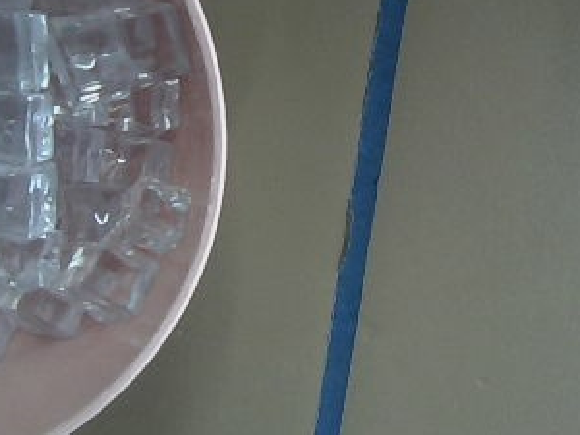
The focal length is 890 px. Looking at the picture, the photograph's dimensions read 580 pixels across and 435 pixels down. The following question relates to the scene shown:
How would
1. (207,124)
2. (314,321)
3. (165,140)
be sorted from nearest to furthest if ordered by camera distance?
1. (207,124)
2. (165,140)
3. (314,321)

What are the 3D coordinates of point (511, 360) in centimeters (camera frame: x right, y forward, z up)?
(8.7, 35.0, -5.6)

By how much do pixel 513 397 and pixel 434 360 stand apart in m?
0.035

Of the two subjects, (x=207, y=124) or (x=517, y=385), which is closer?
(x=207, y=124)

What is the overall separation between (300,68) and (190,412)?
0.462ft

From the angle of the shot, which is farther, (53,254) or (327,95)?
(327,95)

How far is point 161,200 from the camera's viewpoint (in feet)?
0.961

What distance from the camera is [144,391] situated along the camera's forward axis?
360mm

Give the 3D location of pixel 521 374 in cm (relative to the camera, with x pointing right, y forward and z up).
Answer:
(9.1, 35.1, -6.2)

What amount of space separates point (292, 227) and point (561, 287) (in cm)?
10.7

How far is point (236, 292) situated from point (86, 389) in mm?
91

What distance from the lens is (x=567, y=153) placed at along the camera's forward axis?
334 mm

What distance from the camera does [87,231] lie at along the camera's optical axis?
11.75 inches

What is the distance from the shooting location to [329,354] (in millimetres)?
353

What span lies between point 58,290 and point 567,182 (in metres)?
0.188

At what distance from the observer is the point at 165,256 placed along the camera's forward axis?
0.289 metres

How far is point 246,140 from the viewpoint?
33.9cm

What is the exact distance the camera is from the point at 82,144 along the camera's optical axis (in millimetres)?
293

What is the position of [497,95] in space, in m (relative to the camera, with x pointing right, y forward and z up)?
(0.079, 0.331, 0.046)

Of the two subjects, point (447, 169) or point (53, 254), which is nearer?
point (53, 254)

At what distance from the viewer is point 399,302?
0.348m

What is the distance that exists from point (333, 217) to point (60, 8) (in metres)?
0.125

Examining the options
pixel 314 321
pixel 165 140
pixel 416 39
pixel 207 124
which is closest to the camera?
pixel 207 124
